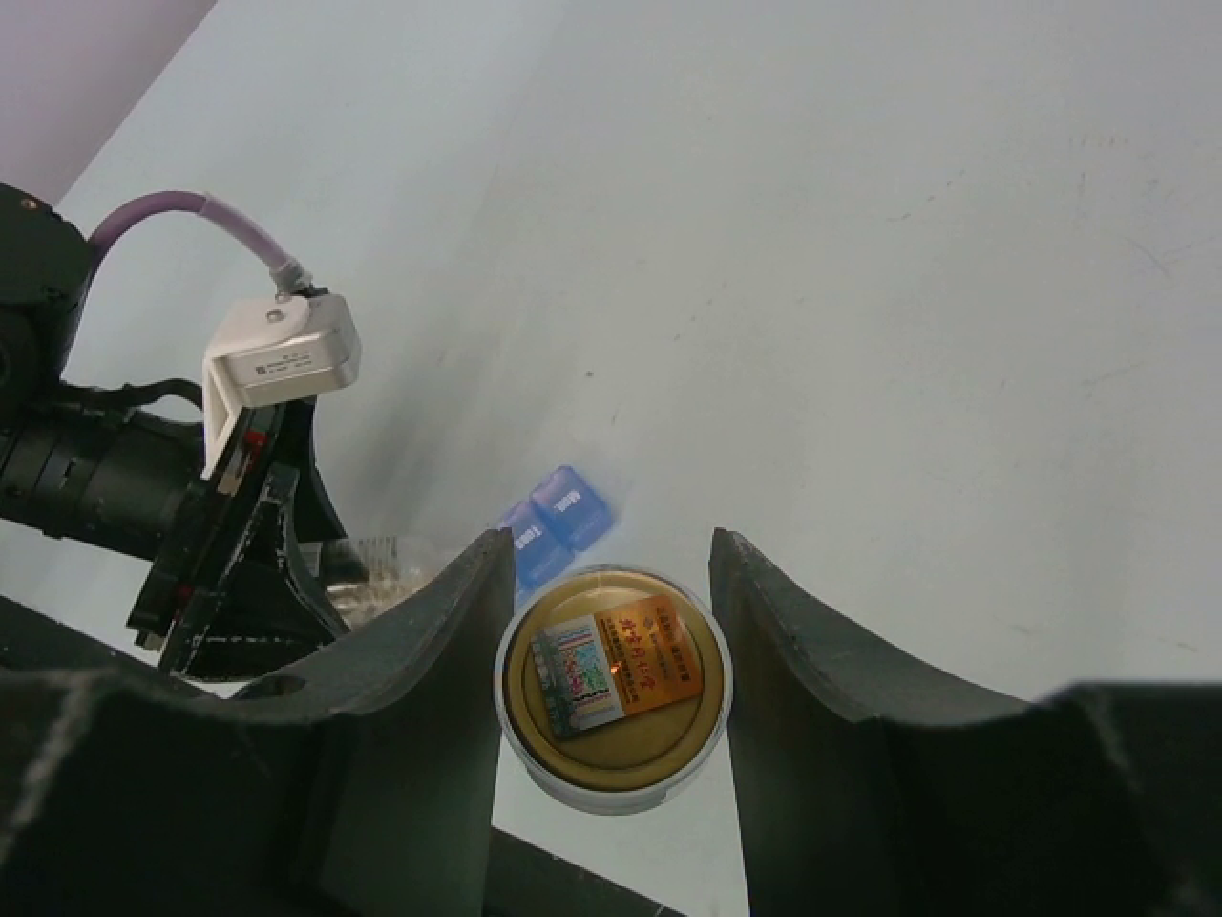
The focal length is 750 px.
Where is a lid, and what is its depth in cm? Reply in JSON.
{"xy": [631, 746], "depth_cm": 11.2}
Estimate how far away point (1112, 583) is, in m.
0.330
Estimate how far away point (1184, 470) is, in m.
0.341
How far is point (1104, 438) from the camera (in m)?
0.357
